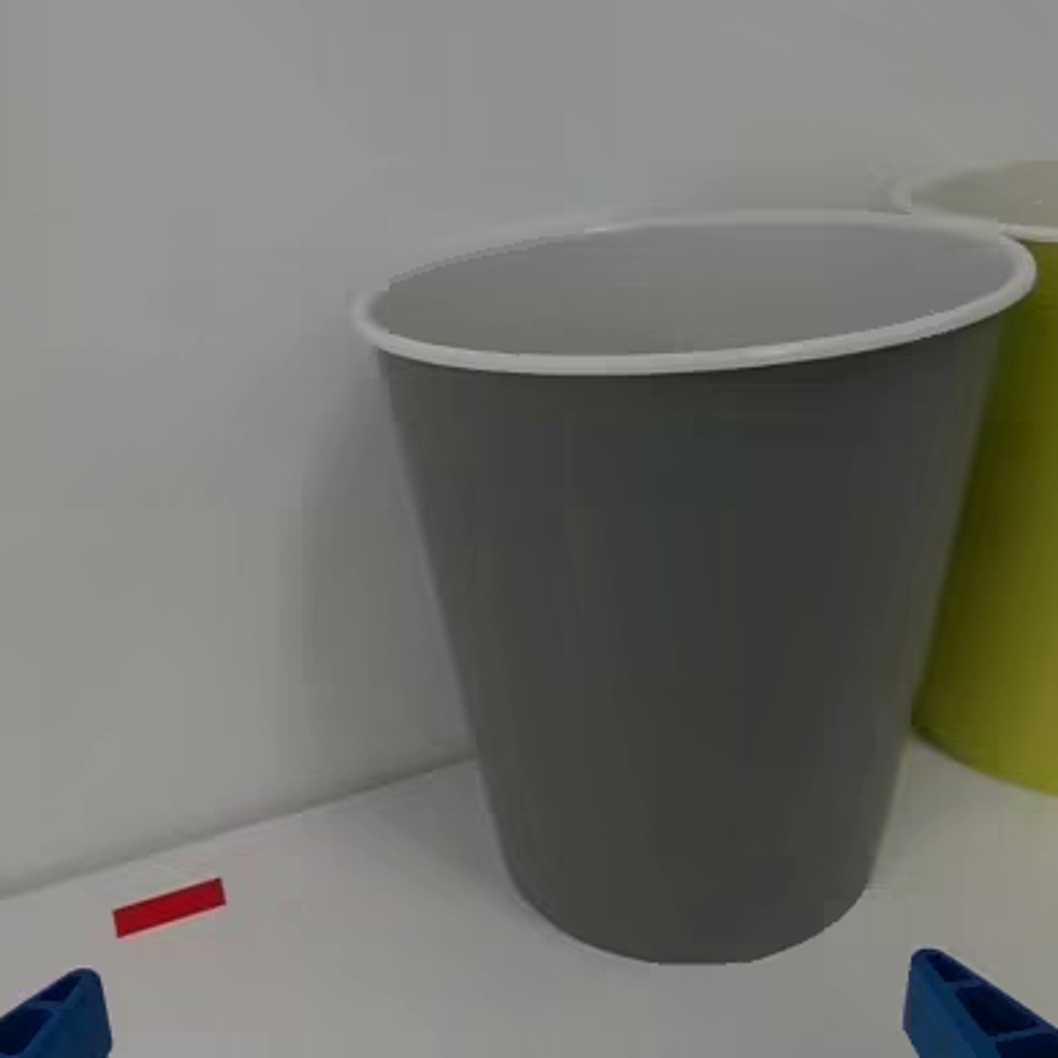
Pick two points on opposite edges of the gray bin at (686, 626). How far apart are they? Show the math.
Real size ≈ 28.4 cm
Edge pixels: (689, 221), (754, 958)
Apparent size = √((754 − 689)² + (958 − 221)²) = 740 px
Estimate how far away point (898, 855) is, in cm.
43.3
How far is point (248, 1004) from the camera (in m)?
0.397
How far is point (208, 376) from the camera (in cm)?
39.9
